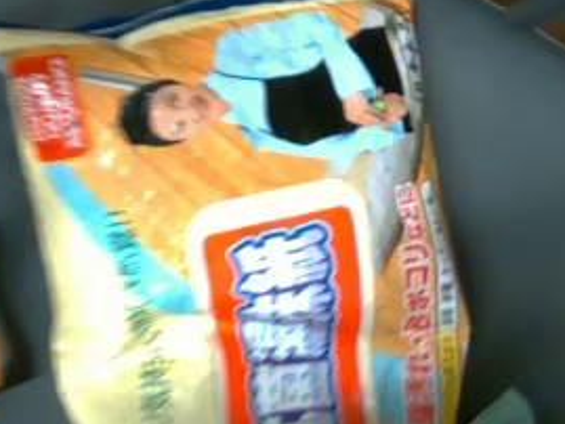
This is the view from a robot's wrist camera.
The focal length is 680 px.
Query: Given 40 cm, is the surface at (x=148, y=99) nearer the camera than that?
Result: yes
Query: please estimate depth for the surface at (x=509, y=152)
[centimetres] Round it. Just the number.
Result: 24
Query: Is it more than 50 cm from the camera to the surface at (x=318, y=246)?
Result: no
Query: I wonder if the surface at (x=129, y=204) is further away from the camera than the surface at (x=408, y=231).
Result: no
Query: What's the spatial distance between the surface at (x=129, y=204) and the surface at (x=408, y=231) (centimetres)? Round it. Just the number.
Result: 8
